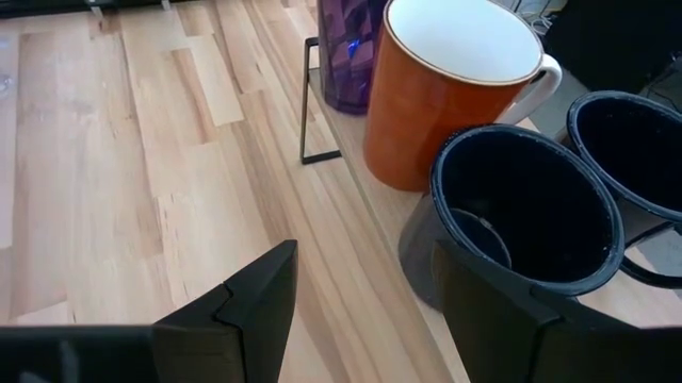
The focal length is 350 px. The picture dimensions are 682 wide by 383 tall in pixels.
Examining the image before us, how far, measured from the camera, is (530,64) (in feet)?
0.623

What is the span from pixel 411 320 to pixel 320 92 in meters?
0.255

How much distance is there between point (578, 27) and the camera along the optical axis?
6.428 ft

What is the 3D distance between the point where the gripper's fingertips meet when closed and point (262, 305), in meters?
0.047

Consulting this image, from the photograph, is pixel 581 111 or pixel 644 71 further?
pixel 644 71

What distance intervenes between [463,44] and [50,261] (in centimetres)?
42.9

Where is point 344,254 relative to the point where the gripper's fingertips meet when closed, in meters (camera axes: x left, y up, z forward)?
(0.004, -0.052, 0.292)

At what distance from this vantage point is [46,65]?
1.629 feet

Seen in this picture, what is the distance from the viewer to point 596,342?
4.9cm

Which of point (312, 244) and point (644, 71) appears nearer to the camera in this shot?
point (312, 244)

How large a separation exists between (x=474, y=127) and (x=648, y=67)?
2.261 meters

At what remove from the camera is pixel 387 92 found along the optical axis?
213mm

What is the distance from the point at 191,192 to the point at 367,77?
258mm

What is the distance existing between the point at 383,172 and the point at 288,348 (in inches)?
7.93

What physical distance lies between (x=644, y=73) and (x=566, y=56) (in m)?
0.402

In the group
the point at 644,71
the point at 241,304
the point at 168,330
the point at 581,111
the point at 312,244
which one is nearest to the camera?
the point at 168,330

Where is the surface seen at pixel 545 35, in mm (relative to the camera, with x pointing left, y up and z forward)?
(-1267, 978, 2120)

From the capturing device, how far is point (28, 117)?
0.444m

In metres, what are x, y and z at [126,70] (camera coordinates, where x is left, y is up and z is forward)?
(0.316, 0.183, 0.510)

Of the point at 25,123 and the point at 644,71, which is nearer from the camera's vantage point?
the point at 25,123

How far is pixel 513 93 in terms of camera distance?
0.190 m

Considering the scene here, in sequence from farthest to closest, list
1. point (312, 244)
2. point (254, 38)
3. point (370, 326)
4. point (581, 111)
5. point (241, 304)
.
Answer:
point (254, 38), point (312, 244), point (370, 326), point (581, 111), point (241, 304)

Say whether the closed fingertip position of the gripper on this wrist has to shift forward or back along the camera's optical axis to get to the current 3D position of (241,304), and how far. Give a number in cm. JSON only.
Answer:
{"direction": "back", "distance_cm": 4.4}

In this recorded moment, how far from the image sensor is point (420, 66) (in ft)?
0.595

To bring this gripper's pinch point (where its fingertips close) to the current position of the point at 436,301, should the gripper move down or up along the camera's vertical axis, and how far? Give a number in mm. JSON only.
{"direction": "down", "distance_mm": 52}

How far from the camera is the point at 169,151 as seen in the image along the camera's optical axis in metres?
0.445

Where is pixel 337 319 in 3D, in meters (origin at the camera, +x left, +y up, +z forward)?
(0.002, -0.131, 0.362)
